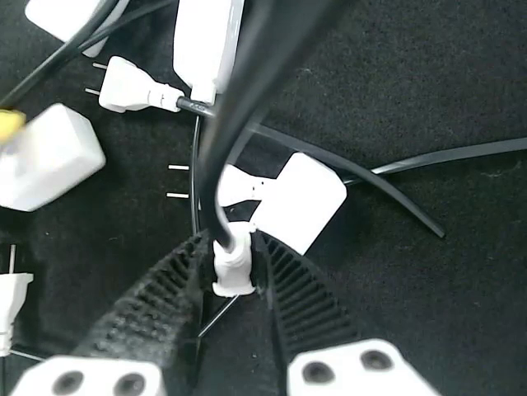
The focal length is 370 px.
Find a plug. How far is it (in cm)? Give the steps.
Location: (232, 273)
Edges: (213, 261), (251, 258)
Size in the image = √((251 − 213)² + (261 − 258)²) = 38 px
Actual size ≈ 1.2 cm
Distance = focal length × actual size ÷ size in the image = 370 × 1.2 ÷ 38 = 11.7 cm
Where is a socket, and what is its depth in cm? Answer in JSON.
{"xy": [202, 42], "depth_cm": 15.1}
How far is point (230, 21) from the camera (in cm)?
15.0
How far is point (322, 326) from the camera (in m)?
0.090
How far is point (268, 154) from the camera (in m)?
0.170
